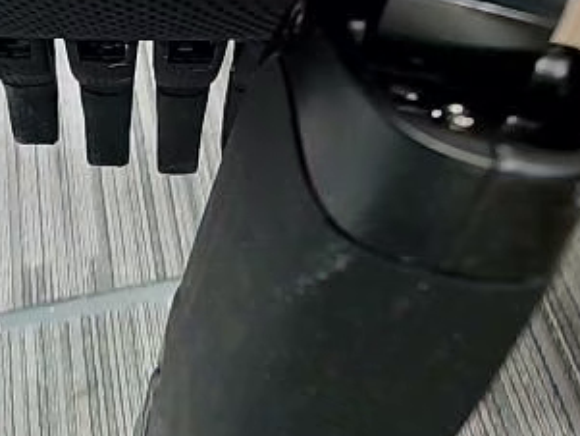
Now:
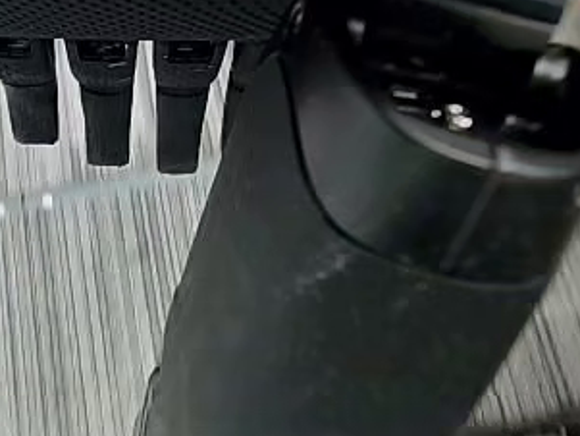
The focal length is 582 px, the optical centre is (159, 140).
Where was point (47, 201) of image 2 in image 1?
out of view
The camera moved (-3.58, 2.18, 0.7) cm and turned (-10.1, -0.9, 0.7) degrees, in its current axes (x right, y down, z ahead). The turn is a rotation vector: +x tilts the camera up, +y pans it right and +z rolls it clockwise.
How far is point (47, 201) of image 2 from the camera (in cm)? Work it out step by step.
In image 1: out of view, so can't triangulate
Depth by eye ≈ 58.8 cm
